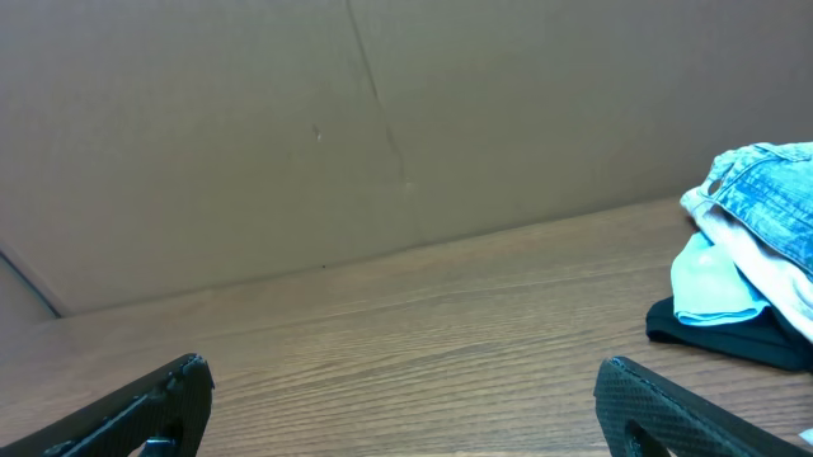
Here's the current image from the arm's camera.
Determine whether the bright blue garment @ (718,298) is narrower than 0.05 m. True or false?
false
